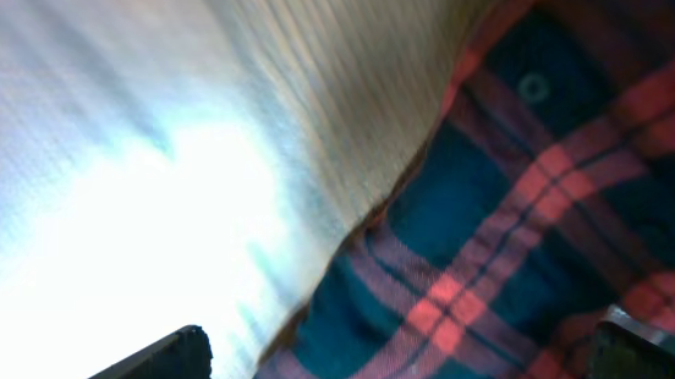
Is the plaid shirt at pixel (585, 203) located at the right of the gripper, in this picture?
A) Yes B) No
A)
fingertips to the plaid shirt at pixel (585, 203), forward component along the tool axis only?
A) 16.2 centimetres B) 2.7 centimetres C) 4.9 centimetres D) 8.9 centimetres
D)
